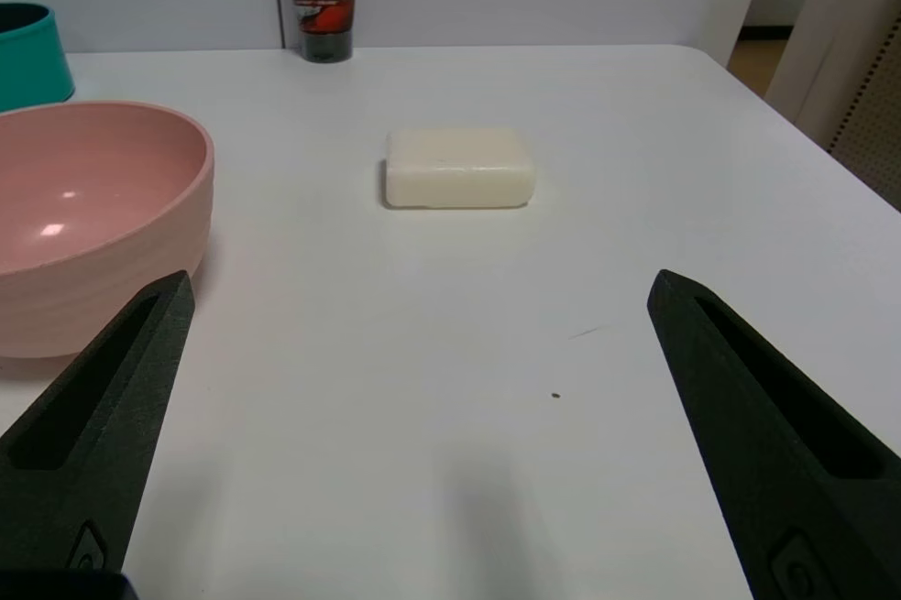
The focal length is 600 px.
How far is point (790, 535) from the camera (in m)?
0.074
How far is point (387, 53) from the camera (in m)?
0.570
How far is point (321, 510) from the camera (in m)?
0.212
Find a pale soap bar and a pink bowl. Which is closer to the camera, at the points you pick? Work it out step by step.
Pale soap bar: pixel (459, 167), depth ≈ 34.0 cm
Pink bowl: pixel (18, 223), depth ≈ 30.5 cm
Compare the depths: 30.5 < 34.0
Closer: pink bowl
